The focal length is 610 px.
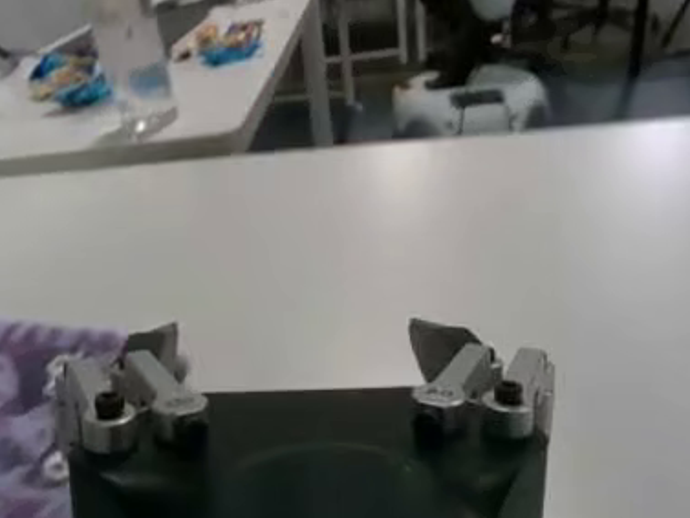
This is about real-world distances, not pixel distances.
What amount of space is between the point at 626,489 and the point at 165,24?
127.2 cm

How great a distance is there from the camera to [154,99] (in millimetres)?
683

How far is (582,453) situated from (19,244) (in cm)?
44.2

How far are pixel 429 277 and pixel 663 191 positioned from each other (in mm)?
189

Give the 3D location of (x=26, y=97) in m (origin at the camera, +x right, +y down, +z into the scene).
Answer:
(-0.505, -0.255, 0.923)

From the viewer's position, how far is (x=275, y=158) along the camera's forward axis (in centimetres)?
56.7

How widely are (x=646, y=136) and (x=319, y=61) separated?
4.534ft

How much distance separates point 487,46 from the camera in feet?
7.517

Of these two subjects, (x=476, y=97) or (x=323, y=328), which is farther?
(x=476, y=97)

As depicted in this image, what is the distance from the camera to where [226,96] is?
773 millimetres

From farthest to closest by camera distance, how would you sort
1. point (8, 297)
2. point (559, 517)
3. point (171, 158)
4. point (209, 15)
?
point (209, 15) > point (171, 158) > point (8, 297) > point (559, 517)

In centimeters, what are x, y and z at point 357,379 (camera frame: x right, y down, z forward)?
(0.6, 6.1, 31.1)

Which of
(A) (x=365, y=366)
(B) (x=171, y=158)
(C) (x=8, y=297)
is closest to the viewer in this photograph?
(A) (x=365, y=366)

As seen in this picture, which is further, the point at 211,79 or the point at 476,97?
the point at 476,97

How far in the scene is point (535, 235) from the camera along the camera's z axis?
40.8 cm

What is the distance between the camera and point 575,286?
0.358m

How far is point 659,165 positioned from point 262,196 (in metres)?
0.309

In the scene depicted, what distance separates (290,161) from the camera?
1.821 ft

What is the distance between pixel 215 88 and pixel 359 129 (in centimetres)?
206.2

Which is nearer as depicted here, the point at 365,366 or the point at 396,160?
the point at 365,366

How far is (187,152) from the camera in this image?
659 millimetres

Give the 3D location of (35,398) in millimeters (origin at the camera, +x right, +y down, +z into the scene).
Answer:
(-163, 73, 311)

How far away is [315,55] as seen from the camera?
5.757 feet
